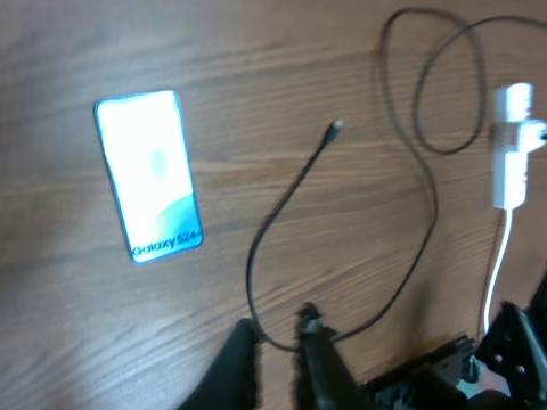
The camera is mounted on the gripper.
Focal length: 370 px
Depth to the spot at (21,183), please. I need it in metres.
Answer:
0.313m
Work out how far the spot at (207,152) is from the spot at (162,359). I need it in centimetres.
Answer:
23.3cm
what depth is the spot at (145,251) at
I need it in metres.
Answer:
0.371m
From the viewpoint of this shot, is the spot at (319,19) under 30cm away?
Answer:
No
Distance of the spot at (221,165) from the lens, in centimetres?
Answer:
40.1cm
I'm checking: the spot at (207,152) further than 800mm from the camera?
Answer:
No
